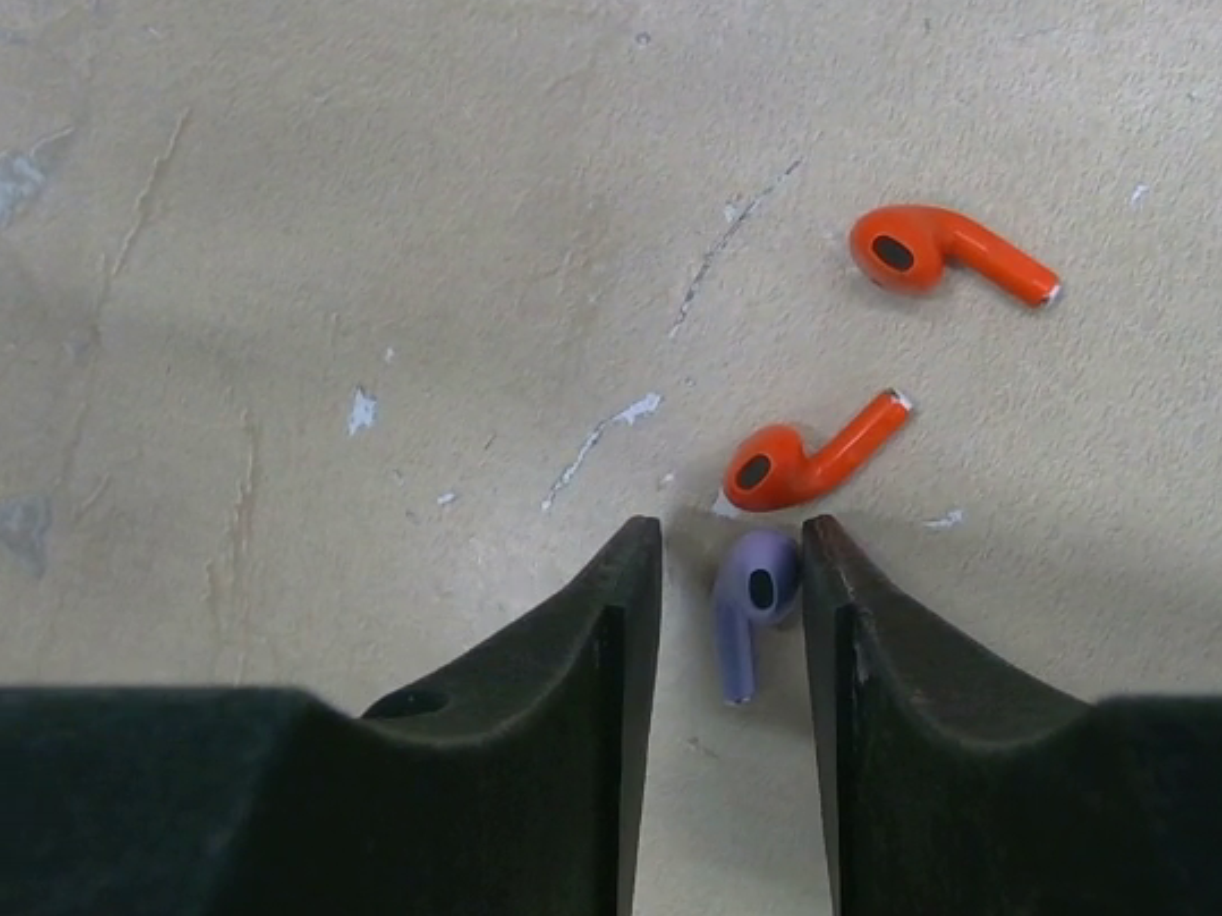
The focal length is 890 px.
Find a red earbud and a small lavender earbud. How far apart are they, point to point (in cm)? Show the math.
Red earbud: at (901, 243), depth ≈ 12.9 cm
Small lavender earbud: at (756, 588), depth ≈ 15.2 cm
Offset in the image plane ≈ 5.7 cm
Depth offset = 15.2 - 12.9 = 2.3 cm
Distance = sqrt(offset in the image plane^2 + depth offset^2) = sqrt(5.7^2 + 2.3^2) = 6.1 cm
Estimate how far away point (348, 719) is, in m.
0.038
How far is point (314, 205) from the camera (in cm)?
16.2
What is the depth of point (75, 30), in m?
0.167
